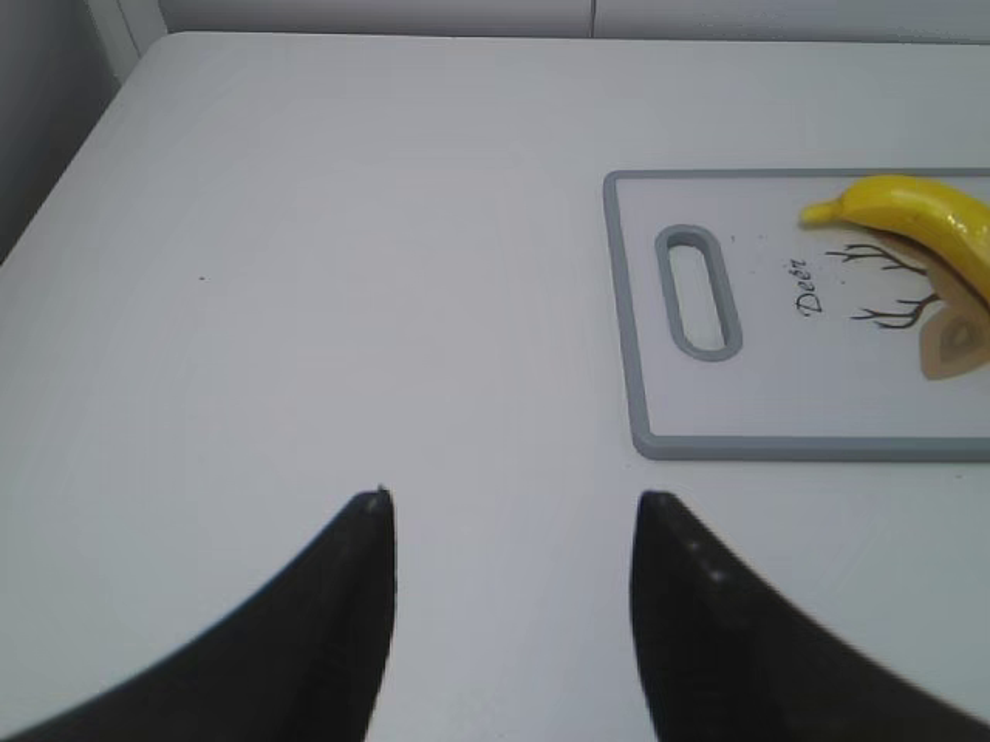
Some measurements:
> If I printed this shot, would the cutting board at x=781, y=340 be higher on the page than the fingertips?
yes
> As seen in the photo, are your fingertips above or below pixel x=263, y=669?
above
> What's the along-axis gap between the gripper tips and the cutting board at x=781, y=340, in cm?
30.3 cm
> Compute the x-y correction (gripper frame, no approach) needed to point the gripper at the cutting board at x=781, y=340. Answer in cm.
15.5 cm to the right, 7.4 cm down
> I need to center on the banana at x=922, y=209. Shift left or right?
right
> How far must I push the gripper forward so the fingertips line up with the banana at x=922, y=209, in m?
0.356 m
